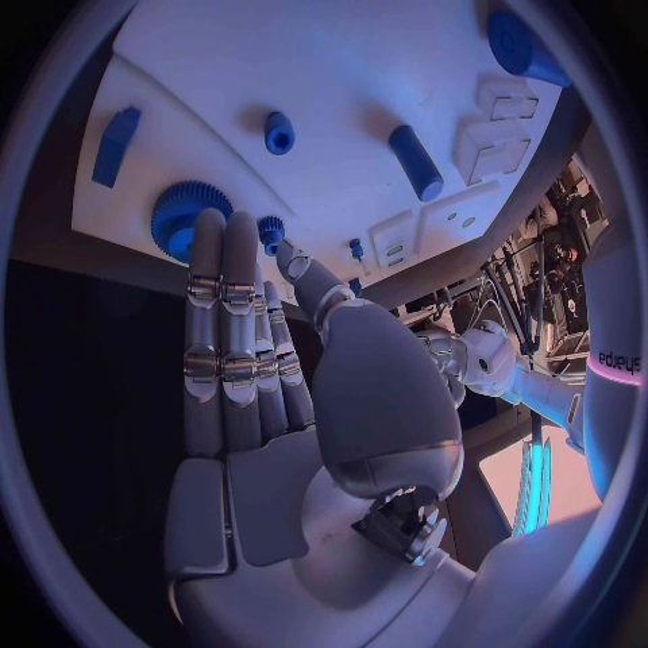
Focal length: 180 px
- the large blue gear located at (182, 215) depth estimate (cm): 8.4
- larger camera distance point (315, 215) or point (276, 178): point (315, 215)
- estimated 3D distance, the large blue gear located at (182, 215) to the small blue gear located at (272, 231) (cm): 6.7
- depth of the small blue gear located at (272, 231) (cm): 13.2
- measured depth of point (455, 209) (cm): 16.1
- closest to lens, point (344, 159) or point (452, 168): point (344, 159)
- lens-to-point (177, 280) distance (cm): 16.1
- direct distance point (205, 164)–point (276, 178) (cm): 4.2
